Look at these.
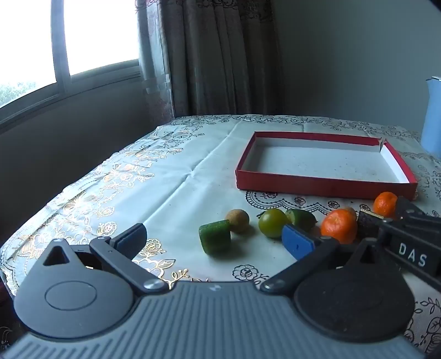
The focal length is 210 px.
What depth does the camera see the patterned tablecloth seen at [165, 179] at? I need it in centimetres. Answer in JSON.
{"value_cm": 37.9}
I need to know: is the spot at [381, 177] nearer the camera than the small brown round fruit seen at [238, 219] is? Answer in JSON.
{"value": false}
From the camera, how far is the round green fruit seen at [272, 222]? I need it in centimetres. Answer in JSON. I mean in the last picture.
{"value_cm": 21.9}
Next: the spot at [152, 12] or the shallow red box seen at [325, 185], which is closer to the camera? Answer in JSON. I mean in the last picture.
{"value": "shallow red box seen at [325, 185]"}
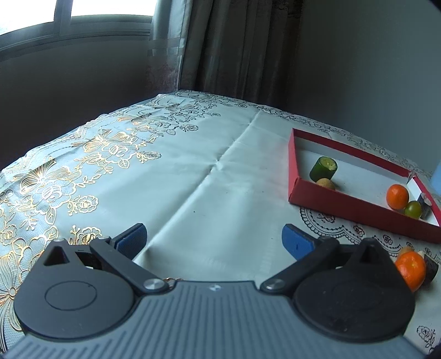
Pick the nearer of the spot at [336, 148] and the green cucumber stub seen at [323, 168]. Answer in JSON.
{"value": "green cucumber stub seen at [323, 168]"}
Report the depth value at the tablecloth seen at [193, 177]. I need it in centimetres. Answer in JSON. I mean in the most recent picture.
{"value_cm": 24.3}
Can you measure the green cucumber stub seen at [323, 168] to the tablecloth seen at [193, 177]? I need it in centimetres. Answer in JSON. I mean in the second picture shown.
{"value_cm": 17.4}
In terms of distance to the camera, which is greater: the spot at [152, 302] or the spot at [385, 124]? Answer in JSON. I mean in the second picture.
{"value": "spot at [385, 124]"}
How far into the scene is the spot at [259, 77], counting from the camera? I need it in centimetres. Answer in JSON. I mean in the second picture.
{"value_cm": 91.8}
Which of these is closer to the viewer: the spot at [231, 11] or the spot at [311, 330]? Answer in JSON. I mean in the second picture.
{"value": "spot at [311, 330]"}
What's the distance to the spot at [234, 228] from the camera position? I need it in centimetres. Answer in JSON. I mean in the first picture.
{"value_cm": 23.7}
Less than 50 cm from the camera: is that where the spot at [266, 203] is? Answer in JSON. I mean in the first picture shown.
{"value": true}
